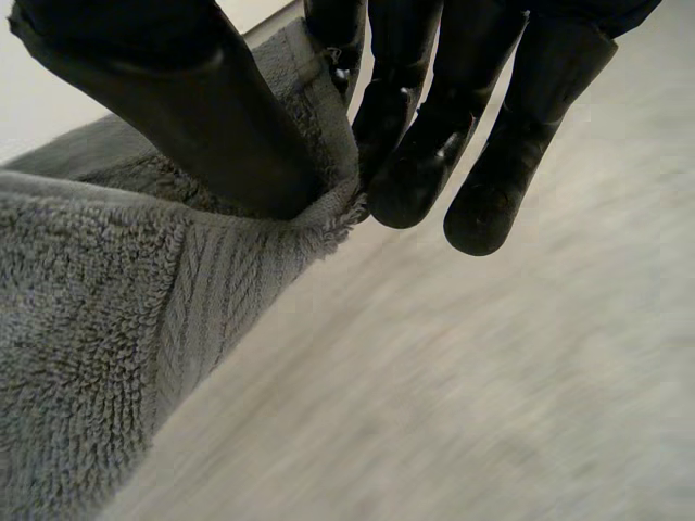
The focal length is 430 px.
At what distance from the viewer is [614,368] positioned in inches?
21.36

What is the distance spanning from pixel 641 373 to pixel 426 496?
1.028 ft

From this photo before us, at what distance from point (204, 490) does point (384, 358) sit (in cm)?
27.3

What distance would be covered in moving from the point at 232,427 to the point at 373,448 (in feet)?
0.589

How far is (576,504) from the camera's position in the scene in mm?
477

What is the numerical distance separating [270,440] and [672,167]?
0.742 metres

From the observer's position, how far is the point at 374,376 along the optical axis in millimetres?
561

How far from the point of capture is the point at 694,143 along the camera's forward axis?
70.7 centimetres

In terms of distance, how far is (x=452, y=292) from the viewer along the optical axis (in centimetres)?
60.9

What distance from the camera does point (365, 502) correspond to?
493 millimetres

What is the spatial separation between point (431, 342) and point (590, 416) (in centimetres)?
20.8

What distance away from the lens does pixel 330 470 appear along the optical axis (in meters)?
0.512

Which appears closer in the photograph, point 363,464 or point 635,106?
point 363,464

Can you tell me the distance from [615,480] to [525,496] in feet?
0.348

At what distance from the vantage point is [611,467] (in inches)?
19.36

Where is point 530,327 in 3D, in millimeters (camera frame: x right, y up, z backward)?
(253, -95, -577)

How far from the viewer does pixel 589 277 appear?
1.983 ft

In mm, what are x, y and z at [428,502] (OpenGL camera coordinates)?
(97, -282, -488)

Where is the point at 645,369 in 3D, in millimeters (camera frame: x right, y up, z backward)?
(384, -144, -539)

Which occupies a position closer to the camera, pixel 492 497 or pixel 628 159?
pixel 492 497
